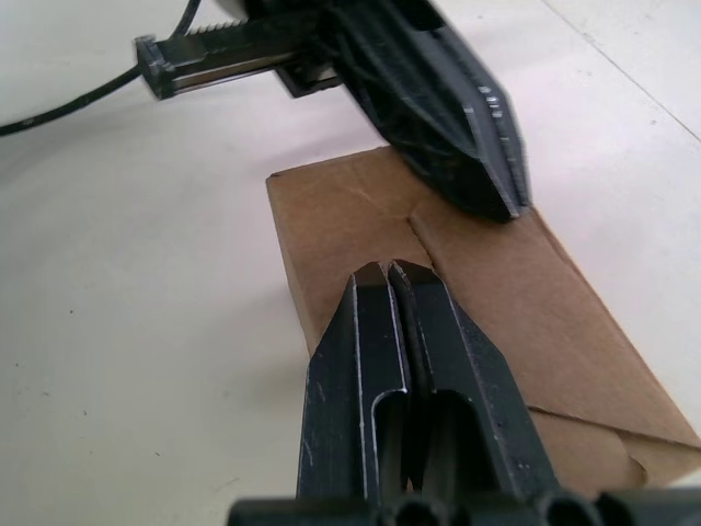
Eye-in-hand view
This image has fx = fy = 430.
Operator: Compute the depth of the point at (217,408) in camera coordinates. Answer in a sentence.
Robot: The point at (217,408) is at a depth of 15.7 cm.
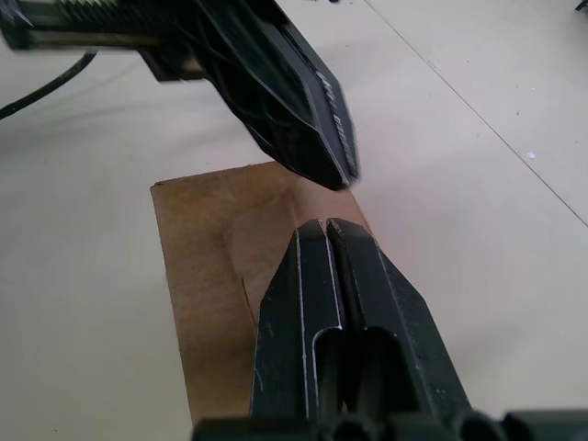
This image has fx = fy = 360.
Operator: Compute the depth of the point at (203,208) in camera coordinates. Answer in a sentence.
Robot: The point at (203,208) is at a depth of 12.2 cm.
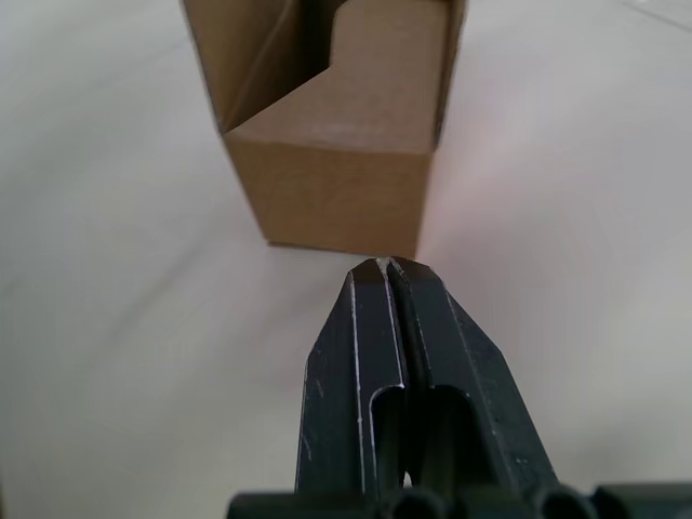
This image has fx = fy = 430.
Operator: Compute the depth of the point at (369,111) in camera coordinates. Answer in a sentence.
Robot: The point at (369,111) is at a depth of 13.1 cm.
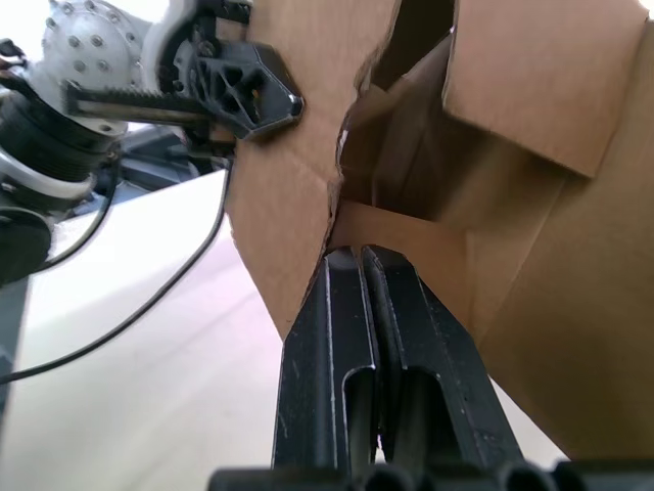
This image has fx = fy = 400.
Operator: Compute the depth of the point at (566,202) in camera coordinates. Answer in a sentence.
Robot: The point at (566,202) is at a depth of 9.5 cm.
